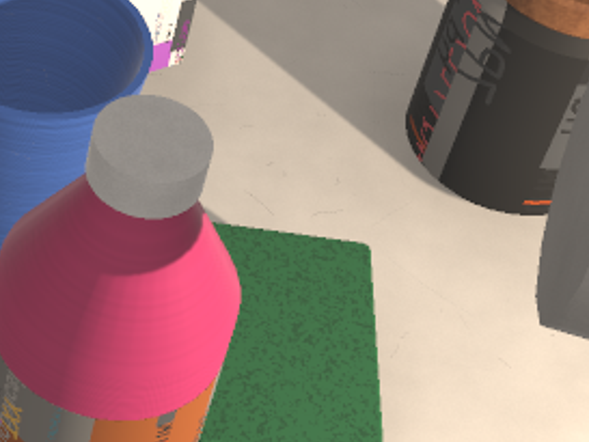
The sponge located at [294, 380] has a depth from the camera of 59.3 centimeters.
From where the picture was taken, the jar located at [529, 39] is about 64.7 centimeters away.
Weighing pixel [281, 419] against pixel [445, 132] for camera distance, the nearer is pixel [281, 419].
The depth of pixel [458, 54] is 67.5 centimeters.
